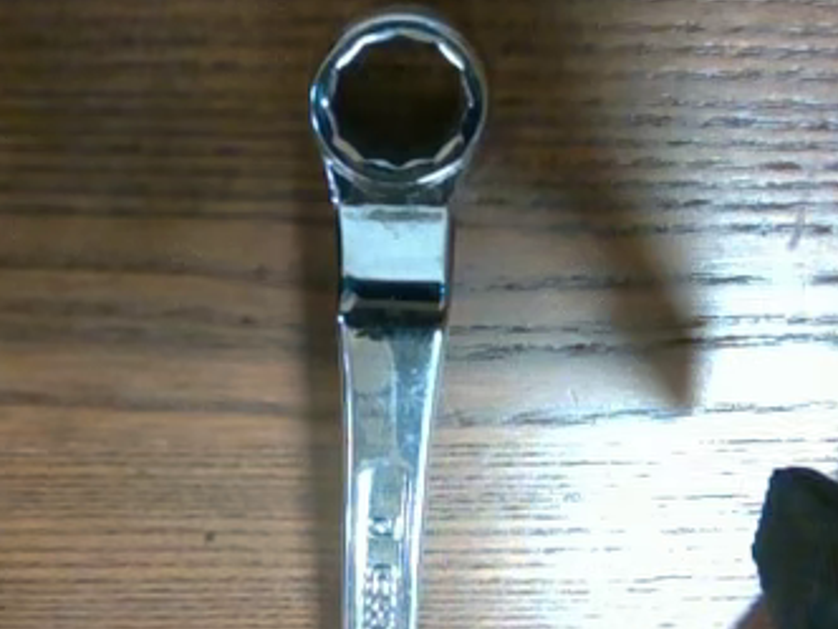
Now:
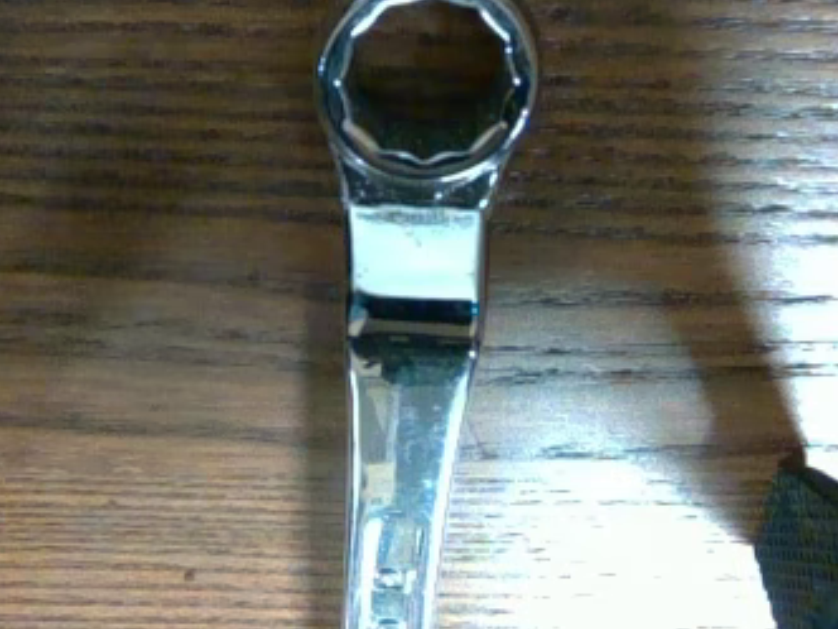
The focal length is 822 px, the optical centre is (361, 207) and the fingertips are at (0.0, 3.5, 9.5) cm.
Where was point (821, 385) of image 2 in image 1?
[748, 354]
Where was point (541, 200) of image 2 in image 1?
[499, 200]
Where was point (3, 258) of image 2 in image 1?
[53, 260]
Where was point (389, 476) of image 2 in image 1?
[377, 432]
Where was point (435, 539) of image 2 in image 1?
[420, 491]
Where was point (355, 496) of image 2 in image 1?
[349, 454]
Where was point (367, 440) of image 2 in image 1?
[358, 405]
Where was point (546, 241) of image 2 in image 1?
[505, 235]
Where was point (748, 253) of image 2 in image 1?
[677, 241]
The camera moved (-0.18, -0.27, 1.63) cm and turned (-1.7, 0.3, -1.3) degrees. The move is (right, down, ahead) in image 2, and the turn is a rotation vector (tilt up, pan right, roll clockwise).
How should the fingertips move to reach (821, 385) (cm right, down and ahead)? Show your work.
Match in image 1: (748, 354)
Lens distortion: small
Corrected for the turn = (748, 354) rotated by (1.7, -0.3, 1.3) degrees = (738, 337)
Parallax in x = 738 - 821 = -83 px
Pixels from centre = 738 - 361 = 377 px
Depth = (focal length * move right - pixels from centre * move ahead) / parallax = (822 * (-0.18) - 377 * 1.63) / (-83) = (-147.96 - 614.51) / (-83) = -762.47 / (-83) = 9.2 cm
Right of the camera = (x - centre x) * depth / focal length = (821 - 361) * 9.2 / 822 = 5.1 cm
Down from the camera = (y - centre y) * depth / focal length = (385 - 207) * 9.2 / 822 = 2.0 cm
From the fingertips = (right, down, depth) - fingertips = (5.1, 2.0, 9.2) - (0.0, 3.5, 9.5) = (5.1, -1.5, -0.3) cm
Would closing now pinch that exact spot? no
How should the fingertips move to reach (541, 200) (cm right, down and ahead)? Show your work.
Match in image 1: (499, 200)
Lens distortion: small
Corrected for the turn = (499, 200) rotated by (1.7, -0.3, 1.3) degrees = (495, 179)
Parallax in x = 495 - 541 = -46 px
Pixels from centre = 495 - 361 = 134 px
Depth = (focal length * move right - pixels from centre * move ahead) / parallax = (822 * (-0.18) - 134 * 1.63) / (-46) = (-147.96 - 218.42) / (-46) = -366.38 / (-46) = 8.0 cm
Right of the camera = (x - centre x) * depth / focal length = (541 - 361) * 8.0 / 822 = 1.8 cm
Down from the camera = (y - centre y) * depth / focal length = (200 - 207) * 8.0 / 822 = -0.1 cm
From the fingertips = (right, down, depth) - fingertips = (1.8, -0.1, 8.0) - (0.0, 3.5, 9.5) = (1.8, -3.6, -1.5) cm
Would closing now pinch that exact spot? no
